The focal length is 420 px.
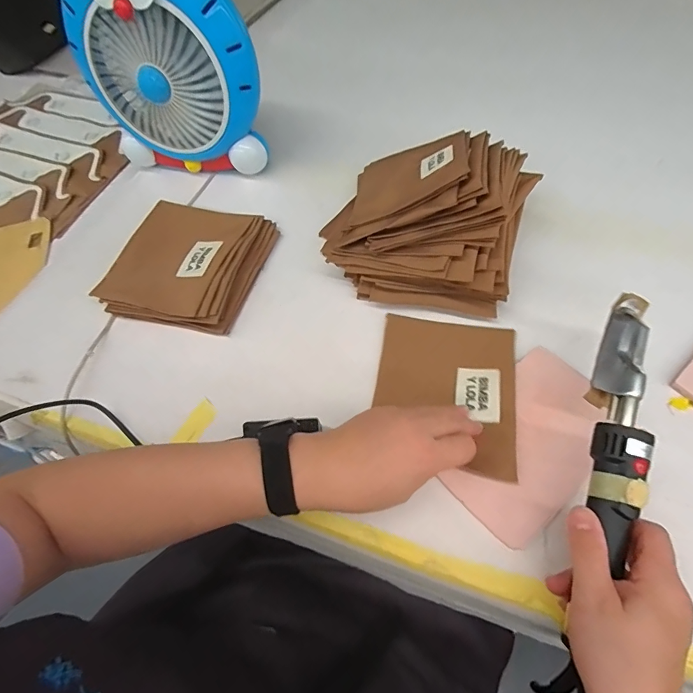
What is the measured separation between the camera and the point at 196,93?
1.768 feet

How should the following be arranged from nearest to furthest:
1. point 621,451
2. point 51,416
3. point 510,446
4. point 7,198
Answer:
point 621,451
point 510,446
point 51,416
point 7,198

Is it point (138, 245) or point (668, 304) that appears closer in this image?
point (668, 304)

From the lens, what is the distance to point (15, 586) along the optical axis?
25.0cm

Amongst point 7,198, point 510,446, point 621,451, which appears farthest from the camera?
point 7,198

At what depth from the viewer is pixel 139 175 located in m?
0.657

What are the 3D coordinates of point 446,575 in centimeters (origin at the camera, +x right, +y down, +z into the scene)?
(8.1, 18.5, 34.1)

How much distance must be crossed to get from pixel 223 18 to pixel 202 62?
2.07 inches

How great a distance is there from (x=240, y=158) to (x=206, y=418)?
1.290ft

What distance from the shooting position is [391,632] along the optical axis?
0.472m

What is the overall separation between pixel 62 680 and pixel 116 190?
0.653m

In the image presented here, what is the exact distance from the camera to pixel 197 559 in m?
0.475

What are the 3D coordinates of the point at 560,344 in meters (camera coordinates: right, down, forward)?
(0.229, -0.002, 0.451)

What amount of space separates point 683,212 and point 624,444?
42.2 cm

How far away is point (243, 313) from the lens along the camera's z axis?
0.490 m

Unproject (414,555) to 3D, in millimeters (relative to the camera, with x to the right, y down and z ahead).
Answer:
(56, 172, 348)

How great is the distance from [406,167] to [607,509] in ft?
1.391

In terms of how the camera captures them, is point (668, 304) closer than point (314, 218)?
Yes

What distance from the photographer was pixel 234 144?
593 millimetres

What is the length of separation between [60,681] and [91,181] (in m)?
0.713

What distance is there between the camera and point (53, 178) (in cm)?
69.8

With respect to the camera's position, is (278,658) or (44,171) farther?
(44,171)

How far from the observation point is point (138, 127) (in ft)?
1.947
